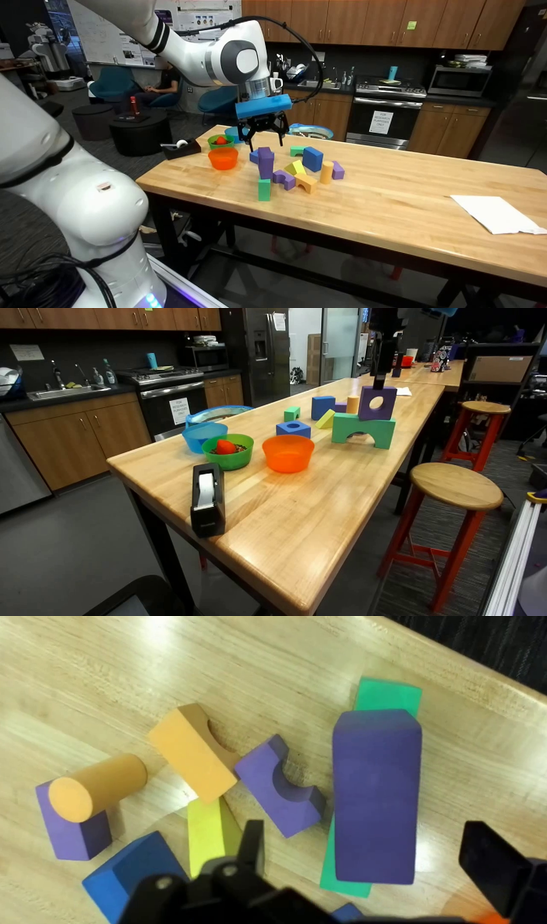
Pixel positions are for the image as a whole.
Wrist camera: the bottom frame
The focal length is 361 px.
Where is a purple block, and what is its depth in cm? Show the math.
Position in the image: (377, 798)
Edge pixels: (335, 796), (418, 796)
Apparent size = 418 - 335 = 83 px
True size: about 3.5 cm
Depth = focal length * true size / apparent size = 361 * 3.5 / 83 = 15.2 cm
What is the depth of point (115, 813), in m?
0.373
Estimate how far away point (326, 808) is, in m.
0.326
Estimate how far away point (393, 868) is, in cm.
16.6
